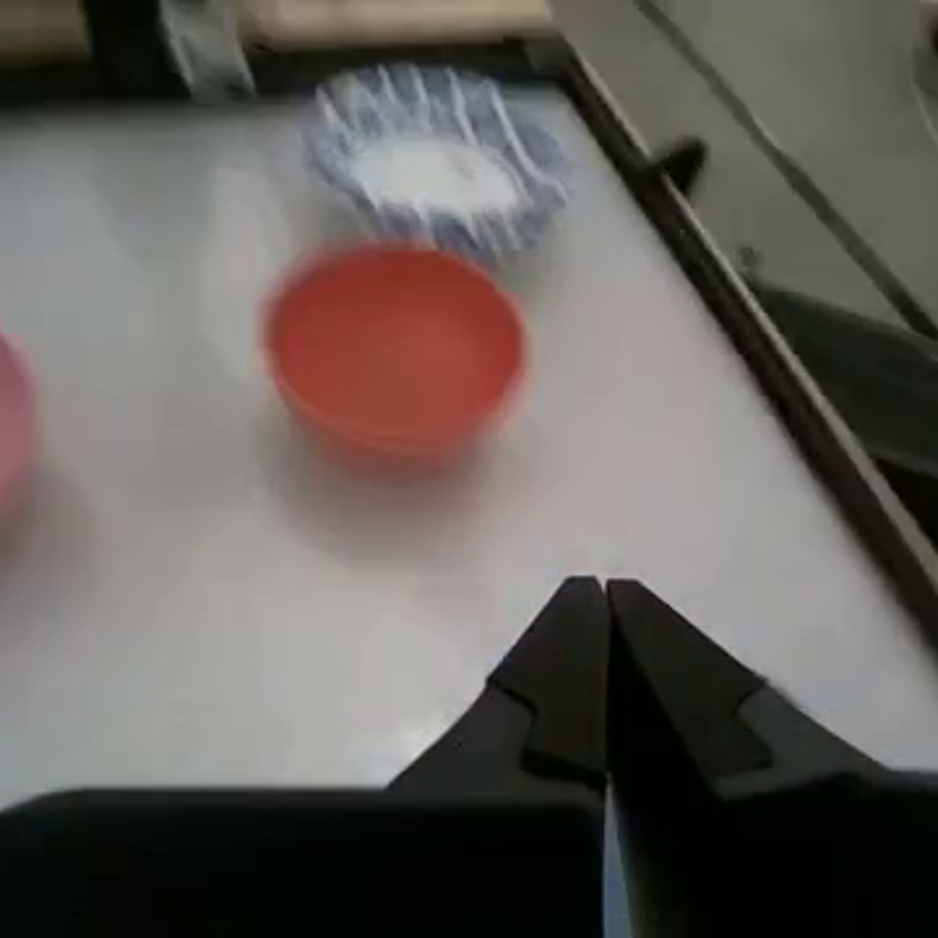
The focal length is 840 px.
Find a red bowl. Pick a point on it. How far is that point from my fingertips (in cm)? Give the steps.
Where the fingertips would meet: at (594, 612), depth: about 10.9 cm
Red bowl: at (394, 345), depth: about 57.1 cm
Forward = object depth - fingertip depth = 57.1 - 10.9 = 46.2 cm
Right of the fingertips: about -9.1 cm
Down from the fingertips: about -10.3 cm
Straight-line distance = sqrt(forward^2 + right^2 + down^2) = sqrt(46.2^2 + (-9.1)^2 + (-10.3)^2) = 48.2 cm
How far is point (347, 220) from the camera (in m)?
0.69
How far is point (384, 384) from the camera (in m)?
0.57
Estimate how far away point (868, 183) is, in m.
2.26
